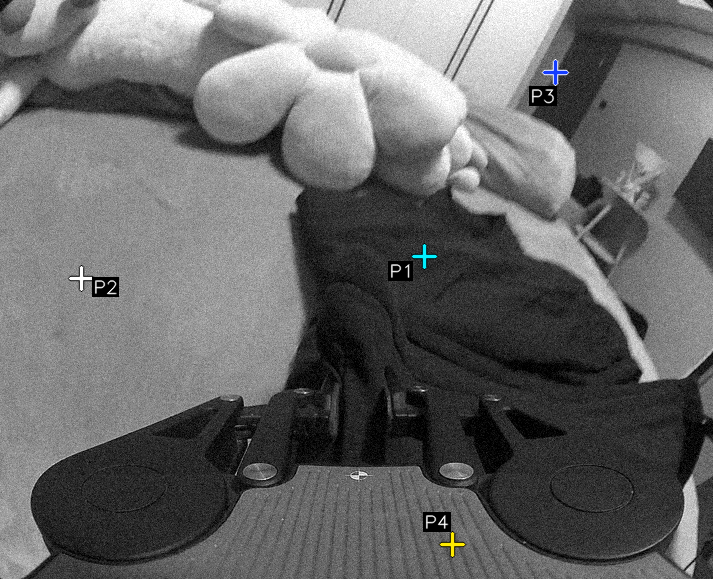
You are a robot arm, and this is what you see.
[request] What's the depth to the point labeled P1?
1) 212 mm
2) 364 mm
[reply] 2) 364 mm
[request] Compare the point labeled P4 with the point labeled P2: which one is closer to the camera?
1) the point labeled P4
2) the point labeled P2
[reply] 1) the point labeled P4
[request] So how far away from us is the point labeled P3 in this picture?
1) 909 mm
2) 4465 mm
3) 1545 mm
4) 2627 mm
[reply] 4) 2627 mm
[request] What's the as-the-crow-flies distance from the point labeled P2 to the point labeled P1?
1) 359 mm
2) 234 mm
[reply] 1) 359 mm
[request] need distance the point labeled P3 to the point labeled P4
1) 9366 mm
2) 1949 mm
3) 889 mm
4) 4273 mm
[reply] 4) 4273 mm
